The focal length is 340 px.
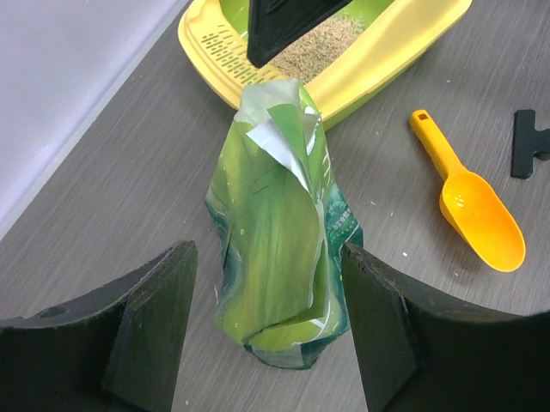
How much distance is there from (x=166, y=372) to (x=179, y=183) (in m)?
0.402

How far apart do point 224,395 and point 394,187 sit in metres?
0.330

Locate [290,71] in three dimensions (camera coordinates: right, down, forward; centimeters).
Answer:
(2.2, -20.7, 51.1)

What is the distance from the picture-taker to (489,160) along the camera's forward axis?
439 mm

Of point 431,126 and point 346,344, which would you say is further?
point 431,126

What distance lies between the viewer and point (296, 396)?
1.239ft

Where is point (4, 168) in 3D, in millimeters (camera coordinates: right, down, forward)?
(-402, -58, 495)

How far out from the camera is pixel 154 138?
1.693ft

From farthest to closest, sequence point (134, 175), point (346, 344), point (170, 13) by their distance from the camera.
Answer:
point (170, 13) > point (134, 175) > point (346, 344)

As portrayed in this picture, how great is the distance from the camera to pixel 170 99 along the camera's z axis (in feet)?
1.762

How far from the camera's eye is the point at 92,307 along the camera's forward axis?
0.256 feet

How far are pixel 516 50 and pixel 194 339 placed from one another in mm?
605

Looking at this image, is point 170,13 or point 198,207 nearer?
point 198,207

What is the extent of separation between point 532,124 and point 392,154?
0.602 feet

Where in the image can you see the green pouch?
(280, 248)

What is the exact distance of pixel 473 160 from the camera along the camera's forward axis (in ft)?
1.451

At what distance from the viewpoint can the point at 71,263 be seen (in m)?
0.465

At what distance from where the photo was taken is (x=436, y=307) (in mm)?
72
